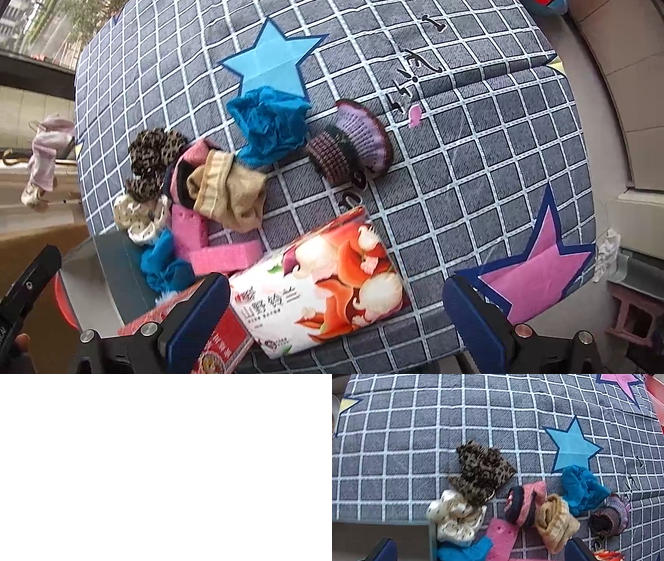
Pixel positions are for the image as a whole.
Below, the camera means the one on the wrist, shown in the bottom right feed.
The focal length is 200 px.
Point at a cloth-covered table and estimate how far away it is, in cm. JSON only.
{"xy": [485, 390], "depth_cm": 32.7}
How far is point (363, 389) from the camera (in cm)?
29.8
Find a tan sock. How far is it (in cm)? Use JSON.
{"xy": [556, 521], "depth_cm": 24.8}
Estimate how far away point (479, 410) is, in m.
0.320
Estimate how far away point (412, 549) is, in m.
0.263
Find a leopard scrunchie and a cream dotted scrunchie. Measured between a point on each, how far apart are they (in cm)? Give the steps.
Leopard scrunchie: at (482, 472), depth ~ 26.5 cm
Cream dotted scrunchie: at (455, 515), depth ~ 24.8 cm
Offset across the image ~ 6.5 cm
Depth offset = 26.5 - 24.8 = 1.7 cm
Total distance = sqrt(offset across the image**2 + depth offset**2) = sqrt(6.5**2 + 1.7**2) = 6.7 cm
